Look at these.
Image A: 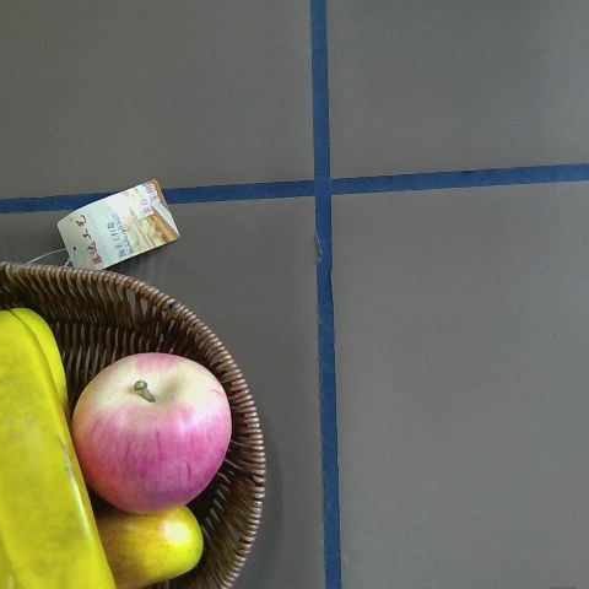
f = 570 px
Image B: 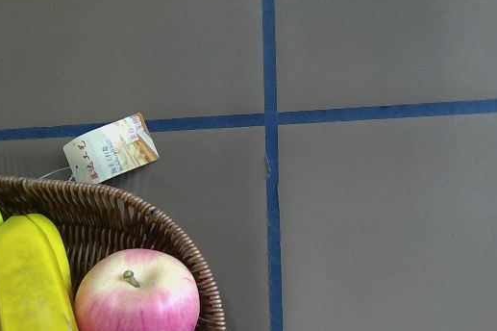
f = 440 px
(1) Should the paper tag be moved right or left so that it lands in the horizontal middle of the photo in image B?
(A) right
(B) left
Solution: A
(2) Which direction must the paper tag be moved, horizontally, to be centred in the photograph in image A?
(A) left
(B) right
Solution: B
